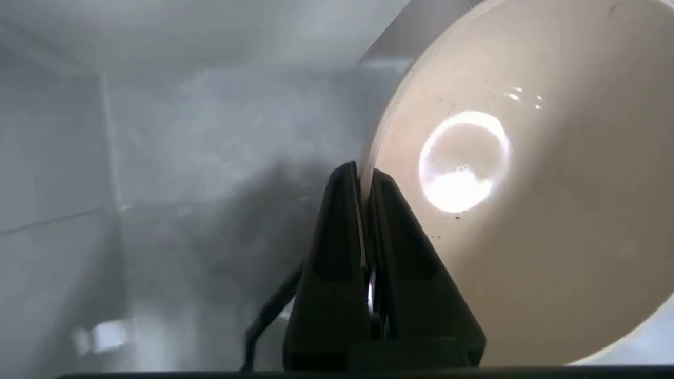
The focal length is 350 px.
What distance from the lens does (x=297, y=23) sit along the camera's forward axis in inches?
15.08

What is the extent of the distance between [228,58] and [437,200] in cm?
42.5

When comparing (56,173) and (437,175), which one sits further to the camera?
(56,173)

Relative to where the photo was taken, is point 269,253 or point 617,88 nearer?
point 617,88

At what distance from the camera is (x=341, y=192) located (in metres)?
0.100

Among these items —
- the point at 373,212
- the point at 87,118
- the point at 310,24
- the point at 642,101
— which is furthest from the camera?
the point at 87,118

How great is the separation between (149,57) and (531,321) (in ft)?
1.669

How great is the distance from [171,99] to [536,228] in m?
0.644

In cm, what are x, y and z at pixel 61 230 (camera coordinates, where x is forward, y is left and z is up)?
(46.7, 37.7, -5.1)

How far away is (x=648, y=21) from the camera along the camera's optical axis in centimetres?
11.4

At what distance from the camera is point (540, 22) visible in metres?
0.125

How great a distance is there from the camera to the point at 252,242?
697mm

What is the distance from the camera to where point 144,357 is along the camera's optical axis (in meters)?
0.691

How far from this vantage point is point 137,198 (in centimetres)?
64.2

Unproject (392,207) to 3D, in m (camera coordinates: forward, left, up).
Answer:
(0.094, -0.016, -0.004)

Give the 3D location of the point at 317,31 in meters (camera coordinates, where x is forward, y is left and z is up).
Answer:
(0.411, 0.021, 0.195)

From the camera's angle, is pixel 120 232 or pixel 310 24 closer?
pixel 310 24

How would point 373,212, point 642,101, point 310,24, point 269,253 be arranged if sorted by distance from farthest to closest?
point 269,253 > point 310,24 > point 642,101 > point 373,212

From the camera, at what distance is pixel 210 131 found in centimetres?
65.2

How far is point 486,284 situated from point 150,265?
672mm

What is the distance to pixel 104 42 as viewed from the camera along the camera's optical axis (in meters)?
0.390

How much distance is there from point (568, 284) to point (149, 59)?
52.2 cm

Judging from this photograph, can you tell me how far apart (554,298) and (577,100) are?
88 mm
